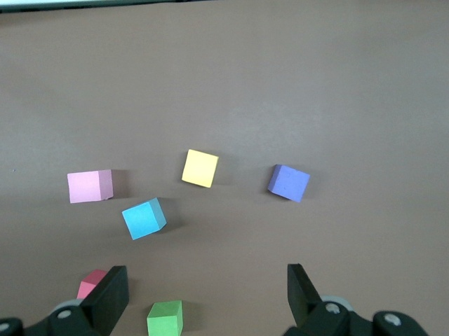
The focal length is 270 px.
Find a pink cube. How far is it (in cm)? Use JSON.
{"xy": [88, 185], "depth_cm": 51.9}
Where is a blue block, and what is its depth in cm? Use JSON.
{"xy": [289, 181], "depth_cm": 52.4}
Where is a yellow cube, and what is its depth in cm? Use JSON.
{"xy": [200, 167], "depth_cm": 52.5}
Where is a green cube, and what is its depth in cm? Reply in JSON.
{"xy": [164, 320], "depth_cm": 53.6}
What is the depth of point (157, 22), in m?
0.572
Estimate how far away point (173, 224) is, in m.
0.592
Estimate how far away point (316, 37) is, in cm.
57.1
